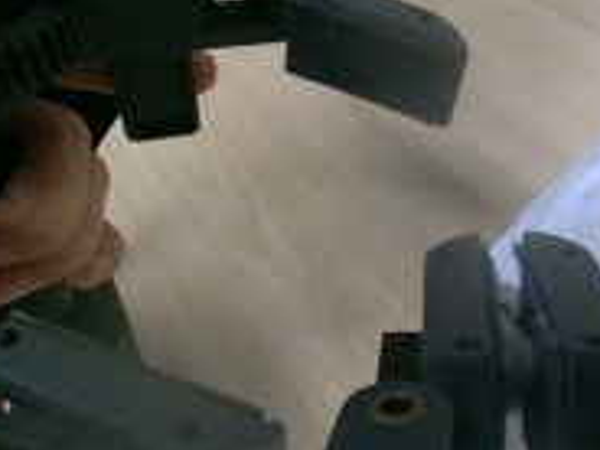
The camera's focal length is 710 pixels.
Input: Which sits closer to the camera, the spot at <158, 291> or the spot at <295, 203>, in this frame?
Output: The spot at <295, 203>.
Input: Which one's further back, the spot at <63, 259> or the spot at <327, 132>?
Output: The spot at <327, 132>.
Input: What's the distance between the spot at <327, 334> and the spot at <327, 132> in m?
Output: 0.076m.
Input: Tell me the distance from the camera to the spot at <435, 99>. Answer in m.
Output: 0.154m.
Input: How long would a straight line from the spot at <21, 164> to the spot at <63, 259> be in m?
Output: 0.025m.
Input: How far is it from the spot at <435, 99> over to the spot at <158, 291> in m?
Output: 0.185m.
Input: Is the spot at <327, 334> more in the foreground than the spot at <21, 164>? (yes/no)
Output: No.
